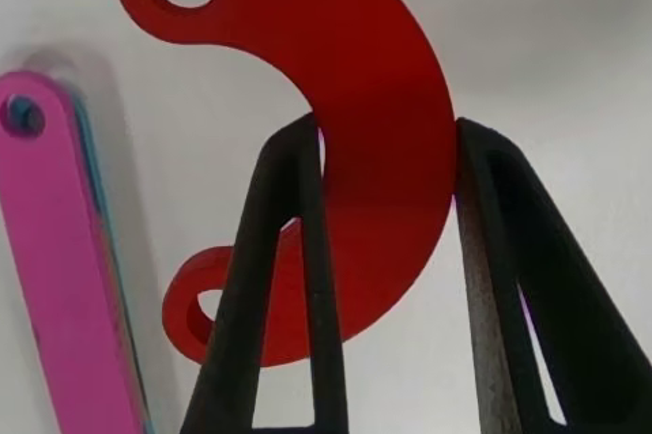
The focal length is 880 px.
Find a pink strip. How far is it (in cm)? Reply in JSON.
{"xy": [42, 176], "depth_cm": 18.6}
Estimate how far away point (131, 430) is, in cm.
21.4
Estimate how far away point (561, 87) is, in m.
0.179
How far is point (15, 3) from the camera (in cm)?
18.2
